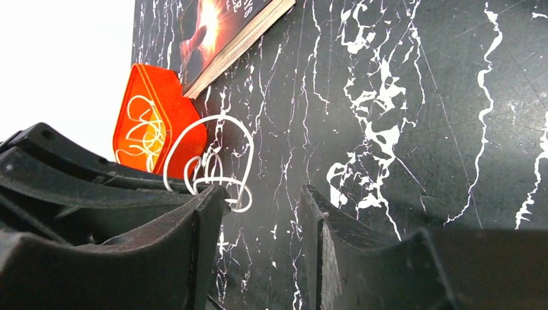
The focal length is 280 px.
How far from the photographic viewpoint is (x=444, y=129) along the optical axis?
0.18 meters

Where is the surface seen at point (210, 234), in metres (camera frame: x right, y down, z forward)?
(-0.026, 0.031, 0.114)

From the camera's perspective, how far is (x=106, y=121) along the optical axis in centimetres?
64.8

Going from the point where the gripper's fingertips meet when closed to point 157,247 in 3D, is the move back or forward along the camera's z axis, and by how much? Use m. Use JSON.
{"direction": "back", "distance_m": 0.083}

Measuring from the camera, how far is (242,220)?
1.099ft

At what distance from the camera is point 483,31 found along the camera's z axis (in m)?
0.17

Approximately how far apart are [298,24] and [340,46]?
0.06 m

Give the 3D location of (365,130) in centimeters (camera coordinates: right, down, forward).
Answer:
(7.3, -2.2, 22.4)

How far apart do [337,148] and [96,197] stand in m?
0.18

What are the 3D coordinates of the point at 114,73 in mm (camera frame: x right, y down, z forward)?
(-369, -194, 642)

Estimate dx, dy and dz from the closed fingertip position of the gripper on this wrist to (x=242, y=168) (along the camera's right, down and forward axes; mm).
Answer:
(-30, -4, 187)

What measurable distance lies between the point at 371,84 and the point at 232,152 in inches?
7.48

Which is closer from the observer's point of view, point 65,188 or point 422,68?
point 65,188

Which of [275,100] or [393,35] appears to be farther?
[275,100]

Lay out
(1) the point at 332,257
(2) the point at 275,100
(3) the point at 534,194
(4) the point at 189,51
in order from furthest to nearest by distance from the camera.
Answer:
(4) the point at 189,51 > (2) the point at 275,100 > (3) the point at 534,194 > (1) the point at 332,257

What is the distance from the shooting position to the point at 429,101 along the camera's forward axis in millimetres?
190

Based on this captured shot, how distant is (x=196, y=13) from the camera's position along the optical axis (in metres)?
0.40

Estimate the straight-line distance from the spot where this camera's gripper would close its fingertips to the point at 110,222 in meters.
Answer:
0.09

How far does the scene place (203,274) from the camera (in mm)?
102

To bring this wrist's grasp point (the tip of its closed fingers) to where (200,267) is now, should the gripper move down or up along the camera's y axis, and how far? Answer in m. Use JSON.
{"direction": "down", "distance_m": 0.021}

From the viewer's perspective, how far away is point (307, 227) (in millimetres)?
109

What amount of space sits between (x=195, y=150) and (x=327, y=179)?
8.46 inches

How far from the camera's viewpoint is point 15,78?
0.53 m

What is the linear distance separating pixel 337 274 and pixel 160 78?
1.447 feet

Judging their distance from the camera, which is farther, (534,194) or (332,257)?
(534,194)

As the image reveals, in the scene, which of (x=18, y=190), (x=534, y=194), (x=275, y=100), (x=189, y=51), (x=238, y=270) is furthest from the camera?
(x=189, y=51)

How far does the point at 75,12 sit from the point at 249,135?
21.24 inches
